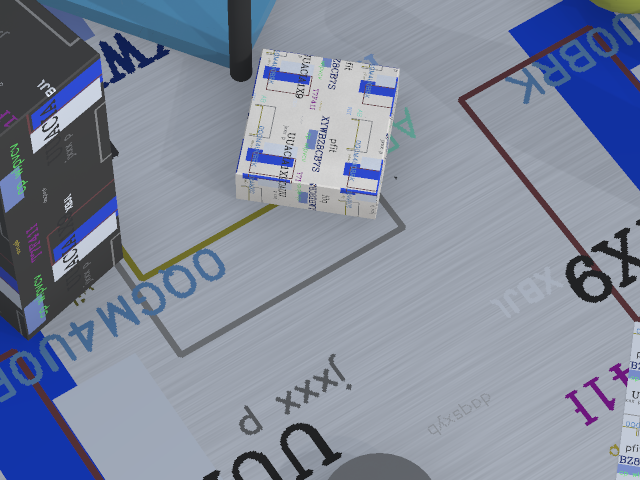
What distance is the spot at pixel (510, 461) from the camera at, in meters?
1.34

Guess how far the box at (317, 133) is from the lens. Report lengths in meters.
1.41

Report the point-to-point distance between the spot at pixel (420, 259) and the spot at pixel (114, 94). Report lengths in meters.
0.20

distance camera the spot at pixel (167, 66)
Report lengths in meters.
1.46

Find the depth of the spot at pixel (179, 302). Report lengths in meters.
1.39

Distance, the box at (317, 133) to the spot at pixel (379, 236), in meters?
0.07

